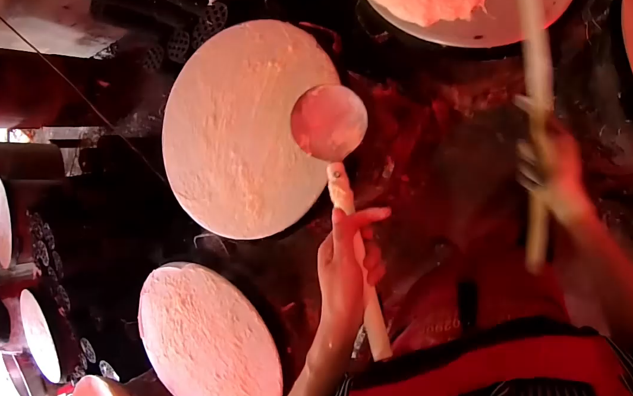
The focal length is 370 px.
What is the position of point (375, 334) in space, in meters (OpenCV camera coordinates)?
(0.058, 0.141, 0.354)

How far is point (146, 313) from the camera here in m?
0.749

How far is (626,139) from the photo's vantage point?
0.497 metres

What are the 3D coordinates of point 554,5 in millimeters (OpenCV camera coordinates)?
(344, -285, 399)

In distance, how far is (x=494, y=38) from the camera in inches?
17.41

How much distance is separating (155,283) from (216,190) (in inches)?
11.11

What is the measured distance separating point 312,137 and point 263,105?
0.158 meters

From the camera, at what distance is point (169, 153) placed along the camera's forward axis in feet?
2.219

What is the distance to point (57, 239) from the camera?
122.2 cm

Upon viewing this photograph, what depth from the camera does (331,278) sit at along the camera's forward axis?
0.358m

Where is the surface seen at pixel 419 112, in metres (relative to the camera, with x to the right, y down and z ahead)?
(0.300, -0.250, 1.019)

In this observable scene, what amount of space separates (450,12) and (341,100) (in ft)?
0.717

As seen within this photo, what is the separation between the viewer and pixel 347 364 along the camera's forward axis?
0.371 meters

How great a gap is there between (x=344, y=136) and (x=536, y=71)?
26.7 cm

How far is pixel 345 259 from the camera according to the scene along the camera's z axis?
0.361m

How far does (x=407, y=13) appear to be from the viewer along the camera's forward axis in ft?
1.590
